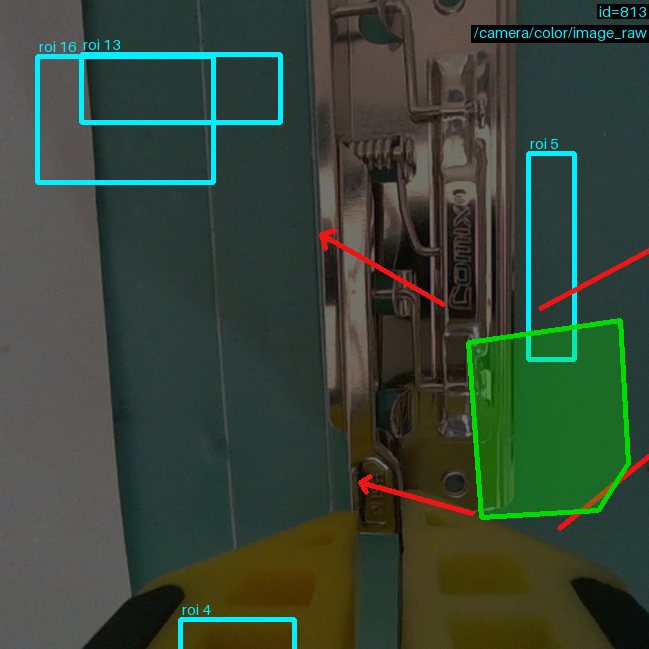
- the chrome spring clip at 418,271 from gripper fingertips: 2 inches
